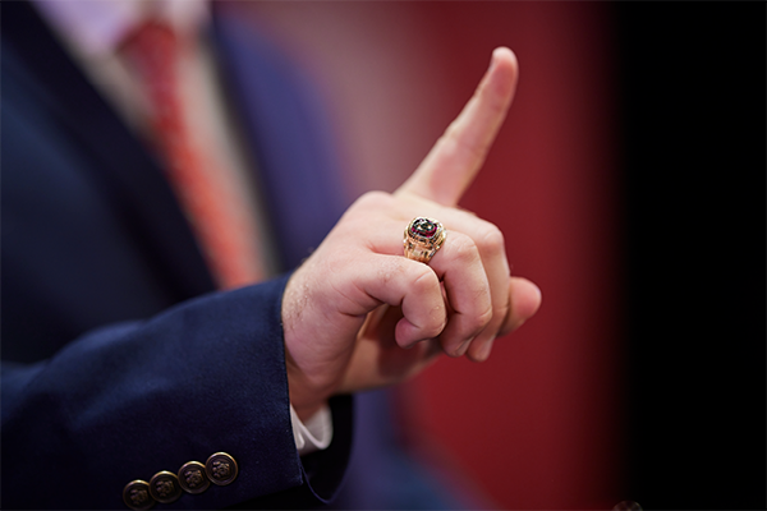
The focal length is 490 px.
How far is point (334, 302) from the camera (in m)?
0.142
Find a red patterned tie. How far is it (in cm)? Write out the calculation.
Position in the image: (192, 162)
Edges: (138, 30), (240, 285)
Size in the image = sqrt((240 - 138)**2 + (285 - 30)**2) = 275 px
True size ~ 20.0 cm
Distance from the camera = focal length * true size / size in the image = 490 * 20.0 / 275 = 35.6 cm
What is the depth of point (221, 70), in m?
0.373
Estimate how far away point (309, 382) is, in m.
0.164
